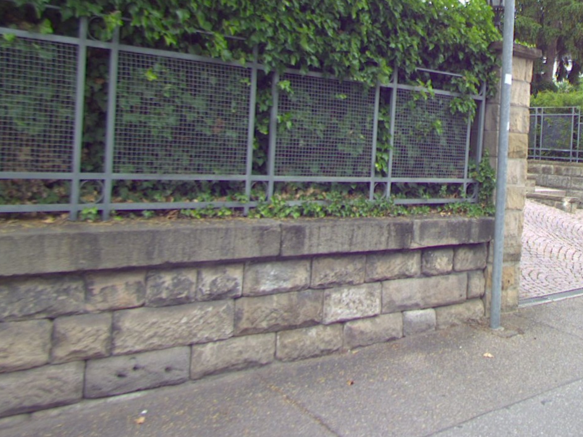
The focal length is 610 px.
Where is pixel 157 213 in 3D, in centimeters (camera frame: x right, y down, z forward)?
(-70, -3, 349)

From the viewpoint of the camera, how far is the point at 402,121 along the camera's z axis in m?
4.25

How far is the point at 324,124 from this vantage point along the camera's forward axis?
4.01 meters

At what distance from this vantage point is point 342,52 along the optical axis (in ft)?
12.7

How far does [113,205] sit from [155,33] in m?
0.89

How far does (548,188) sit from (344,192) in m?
8.01

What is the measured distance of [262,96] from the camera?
149 inches

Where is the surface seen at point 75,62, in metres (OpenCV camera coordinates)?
(-1.11, -0.79, 3.37)

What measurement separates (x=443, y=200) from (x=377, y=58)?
1.21 m

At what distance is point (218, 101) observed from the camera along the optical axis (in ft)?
12.1

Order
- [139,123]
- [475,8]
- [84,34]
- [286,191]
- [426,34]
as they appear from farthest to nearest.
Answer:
1. [475,8]
2. [426,34]
3. [286,191]
4. [139,123]
5. [84,34]

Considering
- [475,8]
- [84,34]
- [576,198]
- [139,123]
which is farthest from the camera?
[576,198]

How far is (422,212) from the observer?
4.37 meters

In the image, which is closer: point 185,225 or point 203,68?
point 185,225

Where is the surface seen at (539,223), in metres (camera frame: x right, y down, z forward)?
(3.43, 0.09, 8.13)

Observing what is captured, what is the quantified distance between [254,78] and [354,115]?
80 cm

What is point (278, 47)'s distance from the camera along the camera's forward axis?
3.66 metres

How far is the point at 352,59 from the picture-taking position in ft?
12.8

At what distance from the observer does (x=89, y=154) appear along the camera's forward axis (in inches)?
139

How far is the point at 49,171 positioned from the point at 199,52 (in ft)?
3.31

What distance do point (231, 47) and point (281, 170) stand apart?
0.80m

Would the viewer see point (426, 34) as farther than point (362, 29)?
Yes

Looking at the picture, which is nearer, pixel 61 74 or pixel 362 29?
pixel 61 74
